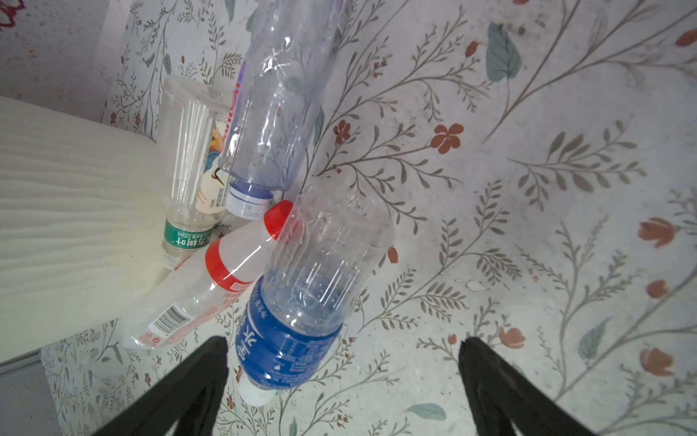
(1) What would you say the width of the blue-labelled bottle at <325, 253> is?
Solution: 5.5 cm
